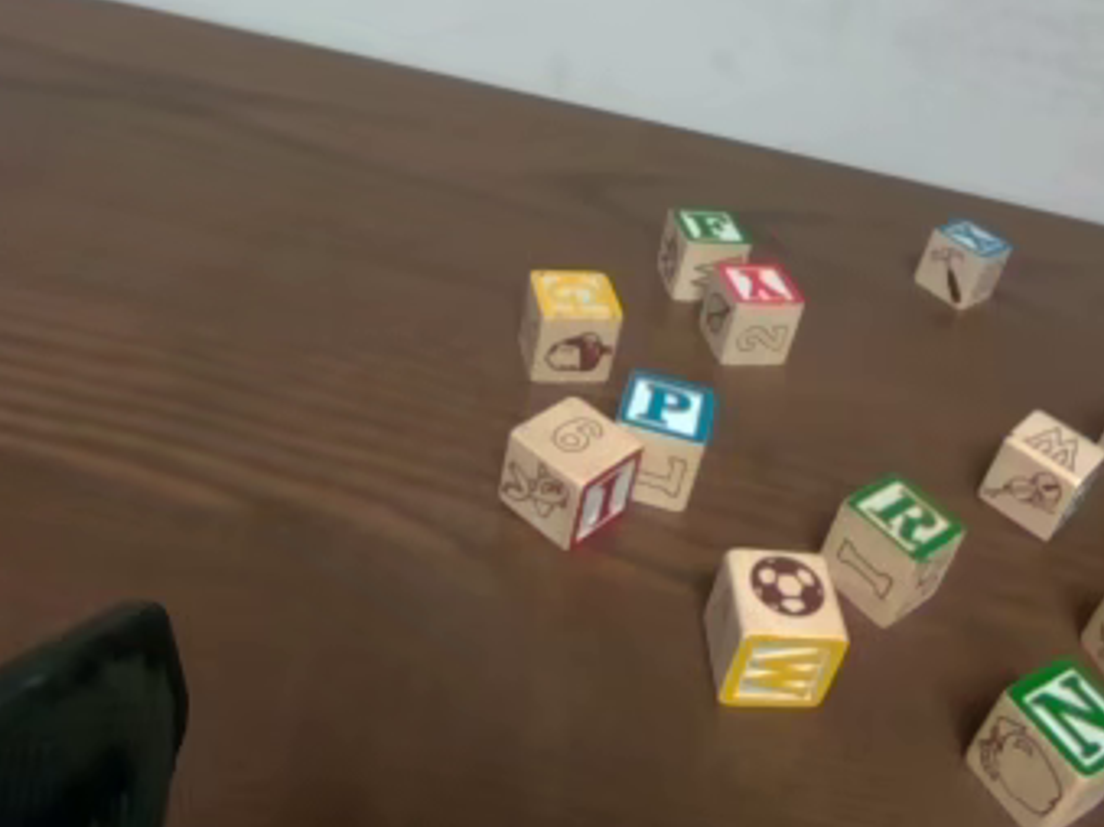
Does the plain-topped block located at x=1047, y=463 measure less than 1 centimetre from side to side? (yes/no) no
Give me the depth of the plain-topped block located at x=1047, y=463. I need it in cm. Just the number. 37.0
